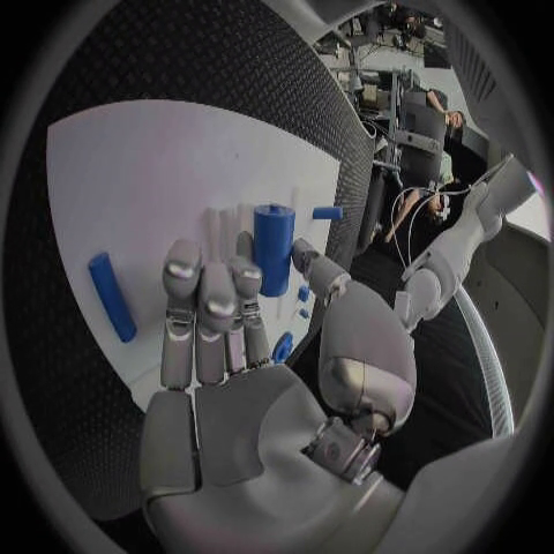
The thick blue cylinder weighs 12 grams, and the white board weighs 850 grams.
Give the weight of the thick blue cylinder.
The thick blue cylinder weighs 12 grams.
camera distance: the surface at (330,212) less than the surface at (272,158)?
No.
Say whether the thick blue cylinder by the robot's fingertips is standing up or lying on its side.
The thick blue cylinder is standing upright.
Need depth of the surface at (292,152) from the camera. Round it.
16 cm.
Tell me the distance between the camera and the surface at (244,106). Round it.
10 cm.
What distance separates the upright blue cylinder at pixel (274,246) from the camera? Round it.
12 cm.
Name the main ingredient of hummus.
Chickpeas
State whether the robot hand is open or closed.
Partly open
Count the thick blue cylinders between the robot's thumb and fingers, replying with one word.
One
